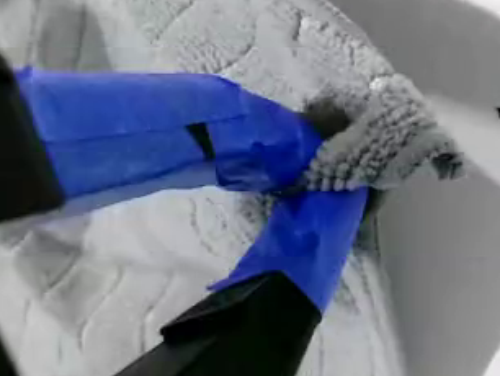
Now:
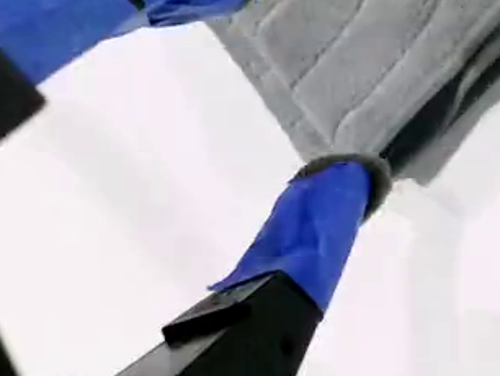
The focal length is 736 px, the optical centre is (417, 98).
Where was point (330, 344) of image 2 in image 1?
out of view
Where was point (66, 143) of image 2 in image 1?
out of view
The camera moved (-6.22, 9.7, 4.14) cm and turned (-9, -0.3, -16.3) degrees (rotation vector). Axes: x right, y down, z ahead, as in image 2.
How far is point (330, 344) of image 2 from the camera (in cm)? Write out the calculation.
Match in image 1: out of view, so can't triangulate
Estimated depth ~ 25.2 cm
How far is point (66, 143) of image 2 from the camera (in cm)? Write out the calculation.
Match in image 1: out of view, so can't triangulate
Estimated depth ~ 30.6 cm
